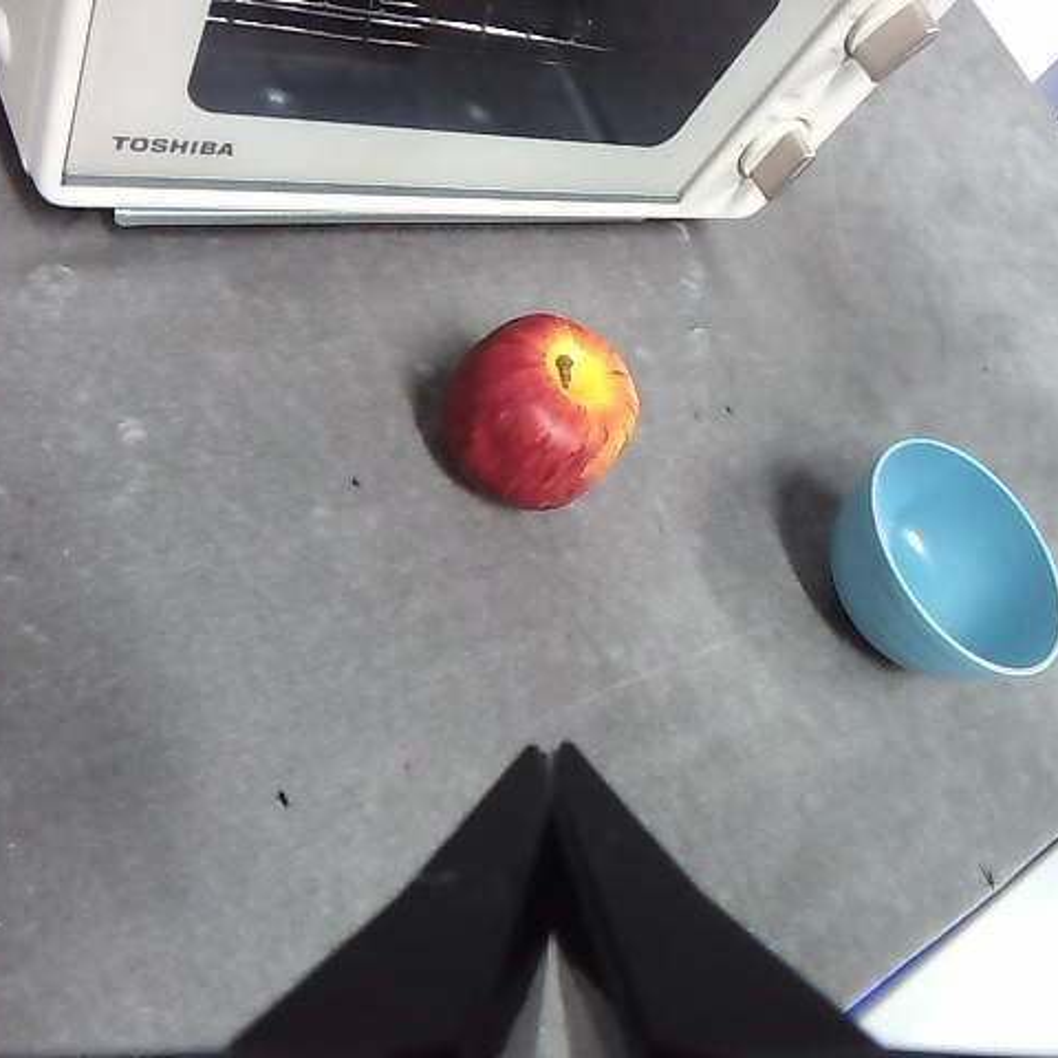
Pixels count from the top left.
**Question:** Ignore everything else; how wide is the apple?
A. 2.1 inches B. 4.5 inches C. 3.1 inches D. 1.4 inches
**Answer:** C

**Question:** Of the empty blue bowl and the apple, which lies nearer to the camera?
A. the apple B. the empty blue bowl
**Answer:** A

